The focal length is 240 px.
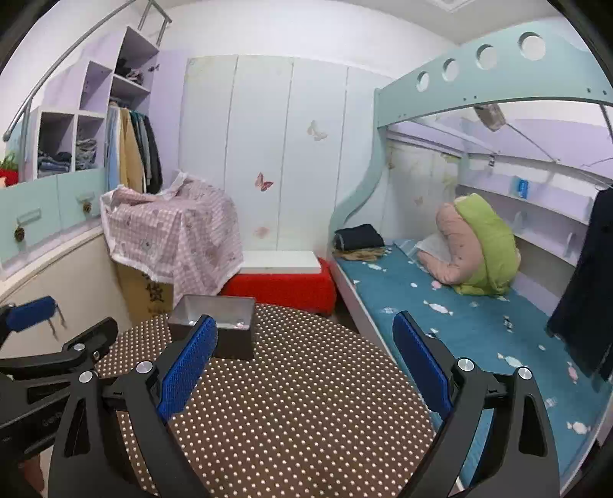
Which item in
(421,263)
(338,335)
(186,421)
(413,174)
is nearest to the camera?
(186,421)

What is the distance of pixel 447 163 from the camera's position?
5.501 feet

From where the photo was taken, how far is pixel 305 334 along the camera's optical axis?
17.46 inches

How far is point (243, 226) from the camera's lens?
5.573 ft

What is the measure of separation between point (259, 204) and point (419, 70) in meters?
1.376

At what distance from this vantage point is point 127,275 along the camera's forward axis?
0.955m

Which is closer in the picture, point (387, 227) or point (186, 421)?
point (186, 421)

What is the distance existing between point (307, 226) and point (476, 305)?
128.3 cm

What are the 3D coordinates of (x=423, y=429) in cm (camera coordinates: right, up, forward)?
(17.0, -24.5, 23.2)

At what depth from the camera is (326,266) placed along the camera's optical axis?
5.649 feet

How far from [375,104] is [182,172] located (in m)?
1.454

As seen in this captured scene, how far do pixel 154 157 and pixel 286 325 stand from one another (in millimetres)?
1446

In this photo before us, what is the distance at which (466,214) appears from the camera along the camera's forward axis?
1.226 meters

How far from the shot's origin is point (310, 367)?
0.363 meters

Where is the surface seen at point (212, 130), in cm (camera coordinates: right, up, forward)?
(-62.5, 87.3, 141.4)

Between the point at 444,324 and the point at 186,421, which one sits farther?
the point at 444,324

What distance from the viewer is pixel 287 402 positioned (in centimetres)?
29.3

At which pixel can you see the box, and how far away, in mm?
(235,343), 352 mm
